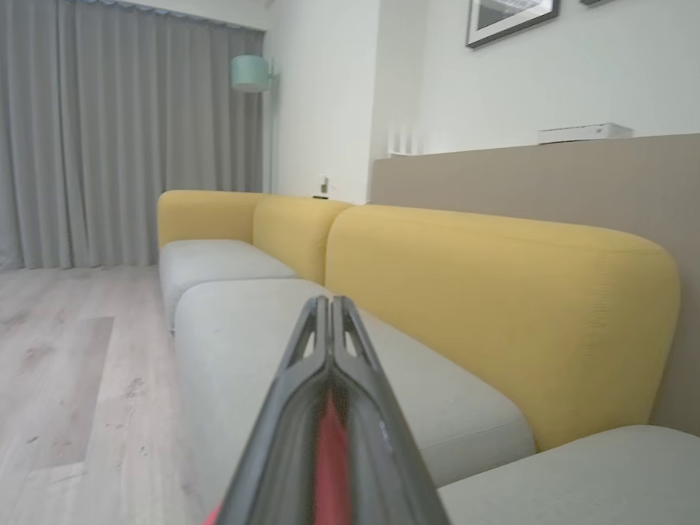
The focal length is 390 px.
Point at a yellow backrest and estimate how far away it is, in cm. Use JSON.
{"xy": [539, 300], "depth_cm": 75.4}
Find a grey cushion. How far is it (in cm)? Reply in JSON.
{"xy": [238, 316], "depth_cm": 106.7}
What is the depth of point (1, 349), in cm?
155.6
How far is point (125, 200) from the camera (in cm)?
307.8
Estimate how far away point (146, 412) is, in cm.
120.6
